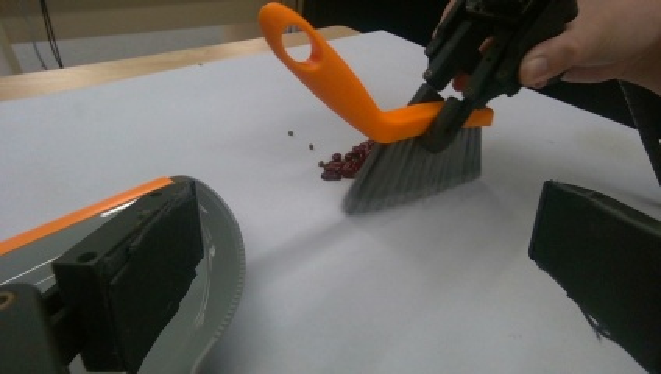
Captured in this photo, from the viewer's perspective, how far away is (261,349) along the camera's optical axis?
0.567ft

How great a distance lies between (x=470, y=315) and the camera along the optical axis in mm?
206

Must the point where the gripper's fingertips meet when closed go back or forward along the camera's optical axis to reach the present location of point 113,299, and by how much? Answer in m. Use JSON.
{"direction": "back", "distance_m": 0.053}

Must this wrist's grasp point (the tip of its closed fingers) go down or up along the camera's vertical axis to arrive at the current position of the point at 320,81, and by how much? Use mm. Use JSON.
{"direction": "up", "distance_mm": 61}

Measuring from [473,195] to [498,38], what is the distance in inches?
5.22

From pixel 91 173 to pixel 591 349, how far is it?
35.4cm

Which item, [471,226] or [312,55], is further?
[471,226]

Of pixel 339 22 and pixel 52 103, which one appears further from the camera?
pixel 339 22

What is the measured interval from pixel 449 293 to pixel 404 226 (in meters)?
0.060

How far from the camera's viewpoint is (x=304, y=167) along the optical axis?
11.62 inches

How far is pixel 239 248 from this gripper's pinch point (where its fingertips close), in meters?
0.097

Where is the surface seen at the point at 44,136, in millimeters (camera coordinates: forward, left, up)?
(276, 235, 42)

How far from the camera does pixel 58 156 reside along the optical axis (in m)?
0.259

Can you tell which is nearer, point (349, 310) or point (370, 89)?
point (349, 310)

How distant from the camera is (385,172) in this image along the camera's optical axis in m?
0.252

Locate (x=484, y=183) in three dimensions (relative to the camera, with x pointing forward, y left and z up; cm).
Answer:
(31.8, -14.4, 0.4)

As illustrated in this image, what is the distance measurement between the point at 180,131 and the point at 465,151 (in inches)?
9.99

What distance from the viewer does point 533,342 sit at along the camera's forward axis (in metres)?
0.198

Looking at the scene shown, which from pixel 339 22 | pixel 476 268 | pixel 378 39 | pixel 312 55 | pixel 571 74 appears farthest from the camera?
pixel 339 22

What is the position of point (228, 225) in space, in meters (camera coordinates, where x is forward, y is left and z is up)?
(0.198, 0.060, -0.022)

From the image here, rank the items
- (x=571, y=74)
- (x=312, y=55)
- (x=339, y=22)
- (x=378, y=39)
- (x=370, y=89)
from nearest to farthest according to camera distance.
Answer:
(x=312, y=55) < (x=571, y=74) < (x=370, y=89) < (x=378, y=39) < (x=339, y=22)

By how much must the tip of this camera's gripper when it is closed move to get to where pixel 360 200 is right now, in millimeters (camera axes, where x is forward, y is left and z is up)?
(147, -13, -8)

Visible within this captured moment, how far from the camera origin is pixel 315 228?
24.3cm

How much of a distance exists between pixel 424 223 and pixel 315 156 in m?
0.113

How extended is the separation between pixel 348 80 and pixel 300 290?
0.418 feet

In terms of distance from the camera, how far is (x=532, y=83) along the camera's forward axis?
0.213 m

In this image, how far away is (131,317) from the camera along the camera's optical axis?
0.208ft
